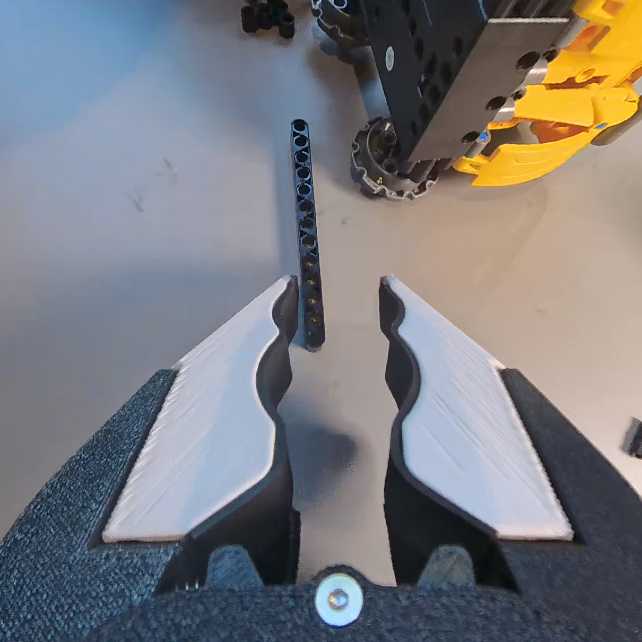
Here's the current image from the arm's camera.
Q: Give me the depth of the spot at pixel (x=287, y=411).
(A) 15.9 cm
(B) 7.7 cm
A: (A) 15.9 cm
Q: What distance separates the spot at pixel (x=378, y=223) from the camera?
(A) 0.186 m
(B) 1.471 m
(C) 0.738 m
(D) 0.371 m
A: (A) 0.186 m
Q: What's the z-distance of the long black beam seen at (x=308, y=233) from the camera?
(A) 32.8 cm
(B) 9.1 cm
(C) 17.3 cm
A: (C) 17.3 cm
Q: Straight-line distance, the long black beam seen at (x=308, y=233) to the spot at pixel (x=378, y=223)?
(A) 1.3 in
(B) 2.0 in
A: (A) 1.3 in
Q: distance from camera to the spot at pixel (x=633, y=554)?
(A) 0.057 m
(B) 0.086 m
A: (A) 0.057 m
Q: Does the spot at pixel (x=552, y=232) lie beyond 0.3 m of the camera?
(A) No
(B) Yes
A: (A) No
